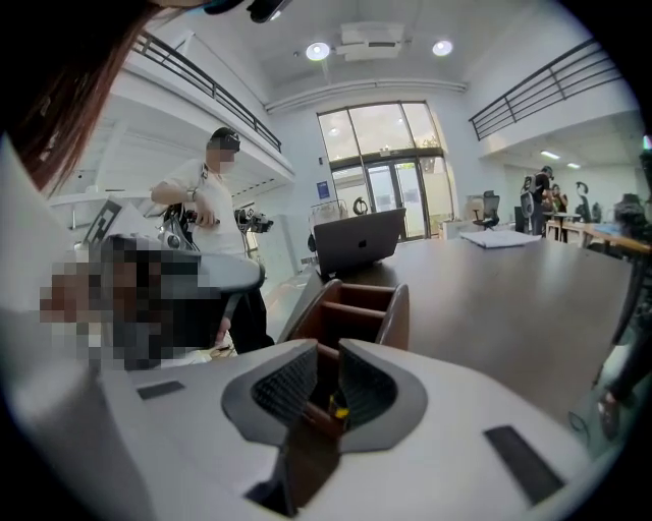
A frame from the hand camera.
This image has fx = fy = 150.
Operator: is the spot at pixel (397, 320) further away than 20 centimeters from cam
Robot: no
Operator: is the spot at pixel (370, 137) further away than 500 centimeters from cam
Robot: no
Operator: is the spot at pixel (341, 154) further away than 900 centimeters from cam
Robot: no
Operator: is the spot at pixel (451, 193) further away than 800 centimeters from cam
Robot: no
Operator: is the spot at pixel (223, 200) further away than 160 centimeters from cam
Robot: no
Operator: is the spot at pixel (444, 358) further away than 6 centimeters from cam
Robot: yes
